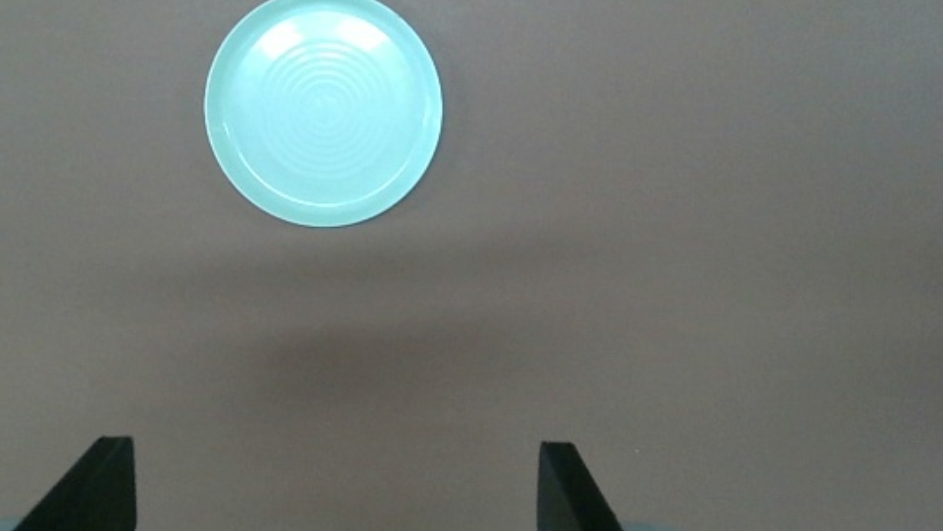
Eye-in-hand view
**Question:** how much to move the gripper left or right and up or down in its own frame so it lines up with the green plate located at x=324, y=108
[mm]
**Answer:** left: 36 millimeters; up: 98 millimeters

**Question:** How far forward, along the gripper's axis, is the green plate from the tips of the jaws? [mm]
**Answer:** 387 millimeters

